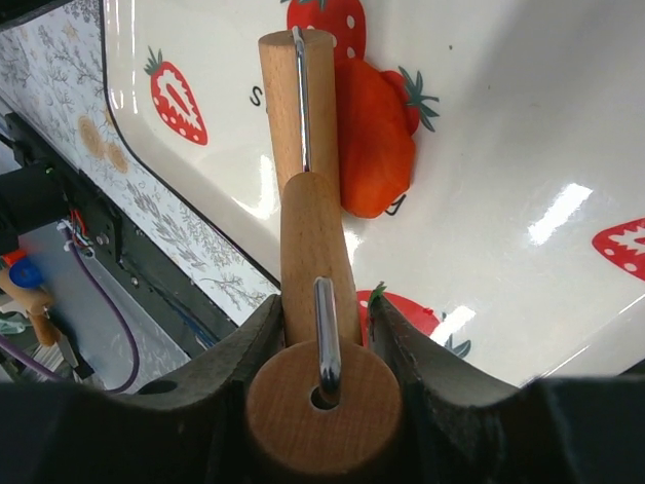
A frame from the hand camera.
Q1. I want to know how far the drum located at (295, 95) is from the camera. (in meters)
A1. Roughly 0.179 m.

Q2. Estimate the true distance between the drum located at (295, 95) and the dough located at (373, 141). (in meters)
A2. Roughly 0.043 m.

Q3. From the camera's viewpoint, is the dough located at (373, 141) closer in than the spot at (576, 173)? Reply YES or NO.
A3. NO.

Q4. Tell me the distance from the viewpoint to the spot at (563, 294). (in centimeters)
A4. Roughly 18.8 cm.

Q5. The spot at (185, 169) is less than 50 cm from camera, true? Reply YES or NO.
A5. YES.

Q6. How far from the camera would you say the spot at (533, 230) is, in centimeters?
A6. Roughly 18.4 cm.

